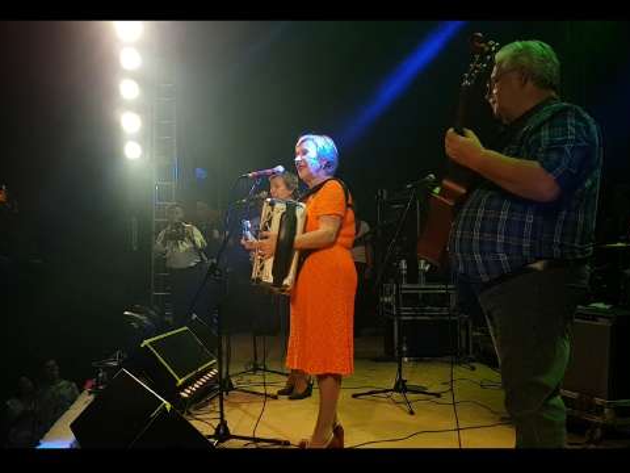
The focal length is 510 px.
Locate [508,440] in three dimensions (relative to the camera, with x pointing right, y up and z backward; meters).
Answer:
(1.29, -1.37, -3.47)

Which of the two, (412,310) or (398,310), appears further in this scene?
(412,310)

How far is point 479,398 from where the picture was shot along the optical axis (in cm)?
460

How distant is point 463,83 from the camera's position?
226cm

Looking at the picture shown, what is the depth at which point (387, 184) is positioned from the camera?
11.0 metres

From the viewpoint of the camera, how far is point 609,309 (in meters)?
3.49

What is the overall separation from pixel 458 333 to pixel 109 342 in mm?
4795

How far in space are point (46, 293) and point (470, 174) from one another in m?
7.73

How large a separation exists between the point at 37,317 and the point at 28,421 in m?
1.66

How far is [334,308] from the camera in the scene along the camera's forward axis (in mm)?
2744

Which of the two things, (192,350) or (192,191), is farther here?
(192,191)

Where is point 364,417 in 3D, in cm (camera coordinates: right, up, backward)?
(38, -141, -399)

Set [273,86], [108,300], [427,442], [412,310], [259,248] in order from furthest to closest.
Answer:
[273,86], [108,300], [412,310], [427,442], [259,248]

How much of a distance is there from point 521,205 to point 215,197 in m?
10.0

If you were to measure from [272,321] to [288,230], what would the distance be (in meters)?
6.21

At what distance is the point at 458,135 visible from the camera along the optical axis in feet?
6.23

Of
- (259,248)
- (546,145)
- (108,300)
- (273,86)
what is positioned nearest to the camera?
(546,145)

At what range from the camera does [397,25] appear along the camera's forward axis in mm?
7084

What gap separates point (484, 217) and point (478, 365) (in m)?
4.78

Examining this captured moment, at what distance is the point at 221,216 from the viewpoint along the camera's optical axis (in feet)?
30.0

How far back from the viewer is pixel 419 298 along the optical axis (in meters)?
6.48

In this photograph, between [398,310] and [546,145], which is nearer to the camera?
[546,145]

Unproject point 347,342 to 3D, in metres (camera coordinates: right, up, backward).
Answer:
(0.17, -0.57, -2.77)
